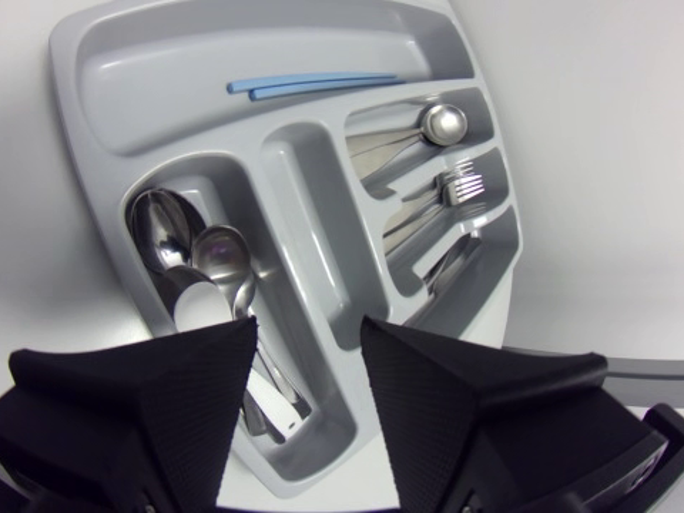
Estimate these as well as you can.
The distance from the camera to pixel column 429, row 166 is 26.3 cm.
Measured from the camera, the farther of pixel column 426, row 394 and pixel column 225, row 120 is pixel column 225, row 120.
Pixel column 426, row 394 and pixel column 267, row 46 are 21.6 cm apart.
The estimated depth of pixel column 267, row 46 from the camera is 18.0 cm.
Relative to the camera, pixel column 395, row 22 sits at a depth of 24.3 cm.
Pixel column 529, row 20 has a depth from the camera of 35.6 cm.
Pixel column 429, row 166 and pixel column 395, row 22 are 14.4 cm apart.
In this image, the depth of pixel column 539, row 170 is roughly 50.1 cm.
